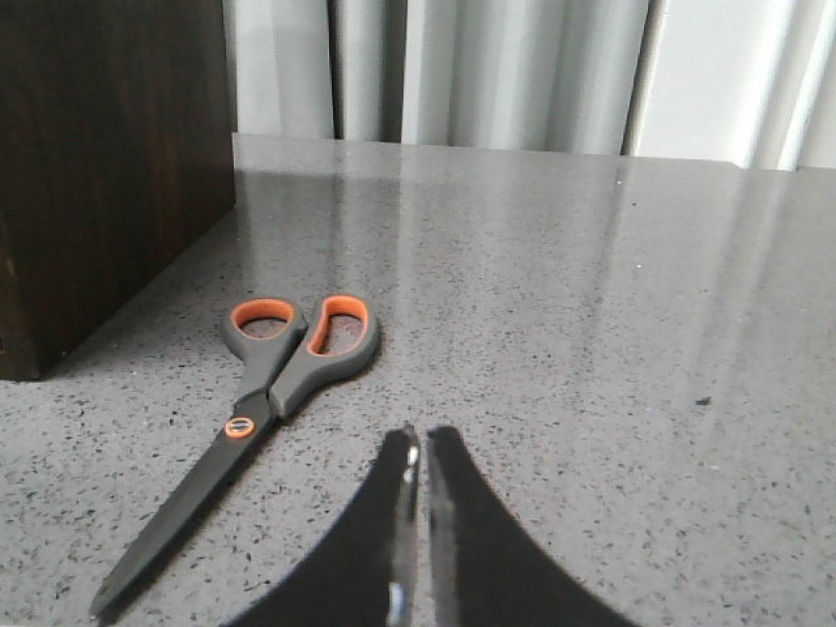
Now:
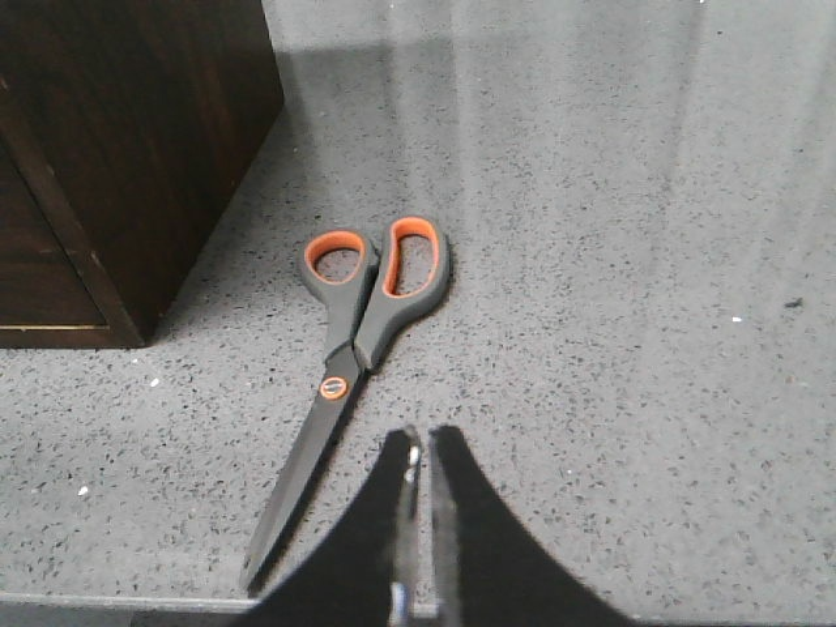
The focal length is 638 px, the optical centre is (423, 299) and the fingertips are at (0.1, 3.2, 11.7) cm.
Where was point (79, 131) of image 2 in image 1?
[29, 141]
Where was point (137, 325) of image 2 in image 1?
[36, 354]
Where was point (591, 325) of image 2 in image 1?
[512, 402]
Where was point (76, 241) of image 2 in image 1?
out of view
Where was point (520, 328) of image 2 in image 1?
[442, 398]
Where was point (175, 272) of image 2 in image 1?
[90, 317]
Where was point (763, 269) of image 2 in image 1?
[674, 373]
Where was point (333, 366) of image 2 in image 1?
[242, 409]
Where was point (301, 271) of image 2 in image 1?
[224, 329]
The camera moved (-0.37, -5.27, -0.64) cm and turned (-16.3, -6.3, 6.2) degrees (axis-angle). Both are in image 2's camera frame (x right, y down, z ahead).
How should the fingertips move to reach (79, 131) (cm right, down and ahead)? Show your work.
In image 1: (29, 141)
Lens distortion: small
With the camera's turn undone = (29, 141) rotated by (16.3, 6.3, -6.2) degrees = (60, -10)
Disparity in y = -10 - 131 = -141 px
Pixels from centre = -10 - 299 = -309 px
Depth = (focal length · move down - pixels from centre · move ahead) / disparity = (638 · (-5.27) - (-309) · (-0.64)) / (-141) = (-3362.26 - 197.76) / (-141) = -3560.02 / (-141) = 25.2 cm
Right of the camera ≈ -13.4 cm
Down from the camera ≈ -6.6 cm
Offset = (right, down, depth) - fingertips = (-13.4, -6.6, 25.2) - (0.1, 3.2, 11.7) = (-13.5, -9.8, 13.5) cm
If I closed now, would that point be between the fingertips? no
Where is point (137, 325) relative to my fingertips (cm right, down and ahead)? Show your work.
In image 1: (36, 354)
Lens distortion: small
With the camera's turn undone = (36, 354) rotated by (16.3, 6.3, -6.2) degrees = (122, 209)
Disparity in y = 209 - 325 = -116 px
Pixels from centre = 209 - 299 = -90 px
Depth = (focal length · move down - pixels from centre · move ahead) / disparity = (638 · (-5.27) - (-90) · (-0.64)) / (-116) = (-3362.26 - 57.6) / (-116) = -3419.86 / (-116) = 29.5 cm
Right of the camera = (x - centre x) · depth / focal length = (137 - 423) · 29.5 / 638 = -13.2 cm
Down from the camera = (y - centre y) · depth / focal length = (325 - 299) · 29.5 / 638 = 1.2 cm
Offset = (right, down, depth) - fingertips = (-13.2, 1.2, 29.5) - (0.1, 3.2, 11.7) = (-13.3, -2.0, 17.8) cm
If I closed now, would that point be between the fingertips? no
